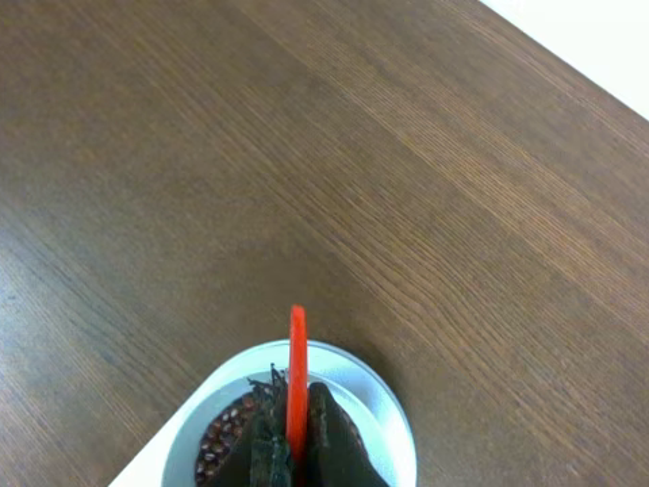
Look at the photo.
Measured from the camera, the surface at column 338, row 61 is 36.9 cm away.
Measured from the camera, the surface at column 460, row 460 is 29.6 cm away.
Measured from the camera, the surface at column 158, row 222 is 33.4 cm away.
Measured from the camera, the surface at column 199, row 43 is 37.3 cm away.
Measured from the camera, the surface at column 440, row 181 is 34.4 cm away.
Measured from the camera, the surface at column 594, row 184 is 34.5 cm away.
